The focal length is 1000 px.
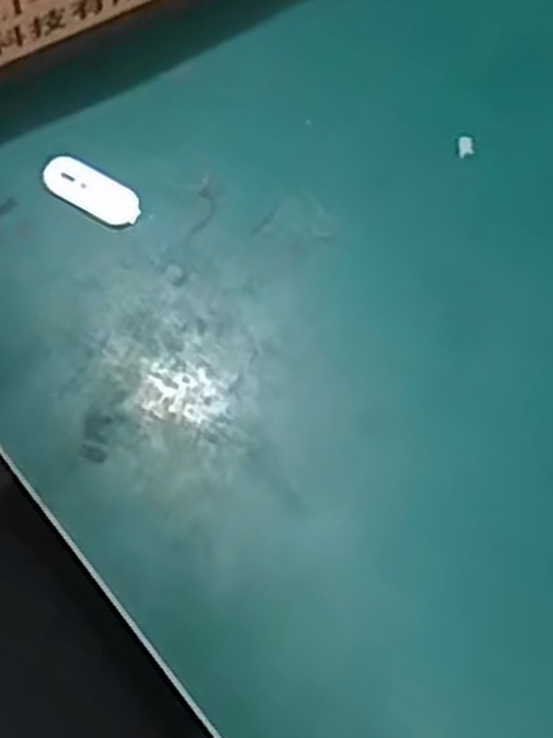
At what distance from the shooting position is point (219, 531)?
0.426m

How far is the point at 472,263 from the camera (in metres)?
0.469

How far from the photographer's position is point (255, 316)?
45.4 centimetres

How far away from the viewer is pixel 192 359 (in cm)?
44.5

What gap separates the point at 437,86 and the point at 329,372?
158mm

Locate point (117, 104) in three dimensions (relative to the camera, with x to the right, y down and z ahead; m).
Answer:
(-0.078, -0.131, 0.476)

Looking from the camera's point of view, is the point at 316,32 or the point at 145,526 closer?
the point at 145,526

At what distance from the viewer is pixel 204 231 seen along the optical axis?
0.461 meters

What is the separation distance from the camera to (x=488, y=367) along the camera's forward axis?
1.494ft

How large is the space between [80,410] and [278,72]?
196 millimetres

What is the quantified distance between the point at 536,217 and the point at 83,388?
0.734 ft

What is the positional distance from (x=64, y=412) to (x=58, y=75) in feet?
0.559

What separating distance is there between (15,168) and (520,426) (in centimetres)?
25.9

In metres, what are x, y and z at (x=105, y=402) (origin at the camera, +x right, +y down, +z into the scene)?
(-0.075, 0.014, 0.436)

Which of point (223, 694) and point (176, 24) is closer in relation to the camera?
point (223, 694)

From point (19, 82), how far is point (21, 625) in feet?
1.056

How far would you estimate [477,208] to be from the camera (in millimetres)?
477

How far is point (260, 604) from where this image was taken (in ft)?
1.381

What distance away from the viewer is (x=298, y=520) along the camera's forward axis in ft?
1.414

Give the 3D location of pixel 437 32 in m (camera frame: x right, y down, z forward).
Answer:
(0.081, -0.171, 0.501)

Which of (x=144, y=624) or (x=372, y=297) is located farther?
(x=372, y=297)
